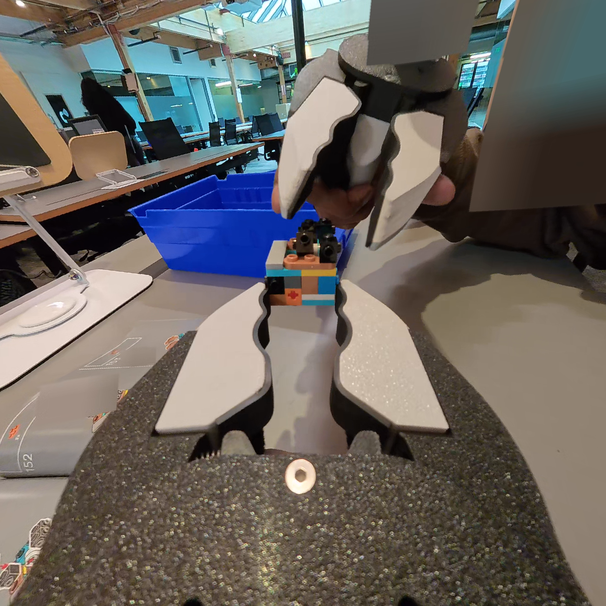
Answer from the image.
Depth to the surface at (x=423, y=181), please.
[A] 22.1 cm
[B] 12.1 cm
B
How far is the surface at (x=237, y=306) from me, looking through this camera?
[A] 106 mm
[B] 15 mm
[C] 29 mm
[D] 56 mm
A
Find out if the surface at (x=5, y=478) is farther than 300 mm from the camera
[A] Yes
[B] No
B
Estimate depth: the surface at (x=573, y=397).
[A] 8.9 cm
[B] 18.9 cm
B
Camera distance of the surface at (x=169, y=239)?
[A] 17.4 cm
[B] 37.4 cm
B
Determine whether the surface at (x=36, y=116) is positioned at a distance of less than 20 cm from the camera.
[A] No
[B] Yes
A
